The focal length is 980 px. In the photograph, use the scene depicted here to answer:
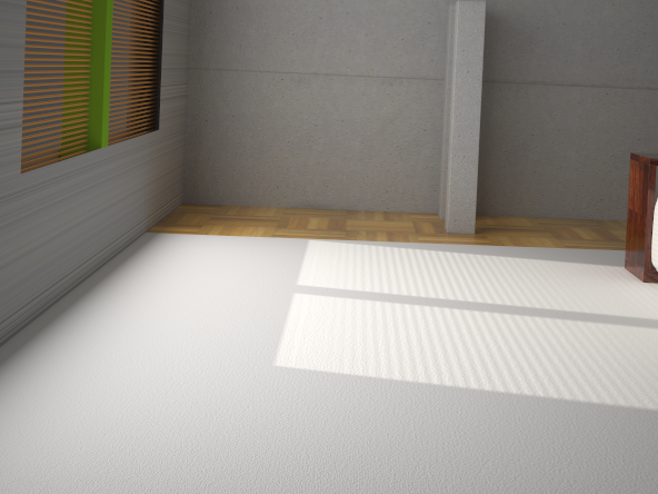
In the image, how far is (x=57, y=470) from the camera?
295 centimetres

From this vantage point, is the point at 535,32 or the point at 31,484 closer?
the point at 31,484

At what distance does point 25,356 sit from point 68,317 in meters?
0.59

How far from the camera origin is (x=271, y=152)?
26.1 ft

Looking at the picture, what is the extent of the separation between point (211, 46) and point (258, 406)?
4.89m

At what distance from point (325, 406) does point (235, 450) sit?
0.48 m

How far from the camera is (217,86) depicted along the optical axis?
25.8 ft

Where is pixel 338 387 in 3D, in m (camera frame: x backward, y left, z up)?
(-3.69, -0.04, -0.50)

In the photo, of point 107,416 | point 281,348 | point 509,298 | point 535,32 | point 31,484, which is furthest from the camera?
point 535,32

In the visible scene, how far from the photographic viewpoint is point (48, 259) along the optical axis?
460 centimetres

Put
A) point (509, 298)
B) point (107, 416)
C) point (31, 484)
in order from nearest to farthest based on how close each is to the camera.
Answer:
1. point (31, 484)
2. point (107, 416)
3. point (509, 298)

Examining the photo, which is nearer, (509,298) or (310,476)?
(310,476)

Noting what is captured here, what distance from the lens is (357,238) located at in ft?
22.1

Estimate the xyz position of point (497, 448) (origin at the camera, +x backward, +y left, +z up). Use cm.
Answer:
(-316, -53, -62)

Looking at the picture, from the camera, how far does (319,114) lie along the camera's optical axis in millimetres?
7893

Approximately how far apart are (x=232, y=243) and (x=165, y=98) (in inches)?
51.0

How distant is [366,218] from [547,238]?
1.42 m

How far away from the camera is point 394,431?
3.29m

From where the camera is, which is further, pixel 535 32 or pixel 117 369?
pixel 535 32

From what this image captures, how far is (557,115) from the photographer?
7.84 m

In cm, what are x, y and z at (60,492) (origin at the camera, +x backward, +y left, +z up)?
(-281, 71, -64)

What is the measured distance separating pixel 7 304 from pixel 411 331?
66.9 inches

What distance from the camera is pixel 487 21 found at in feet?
25.3
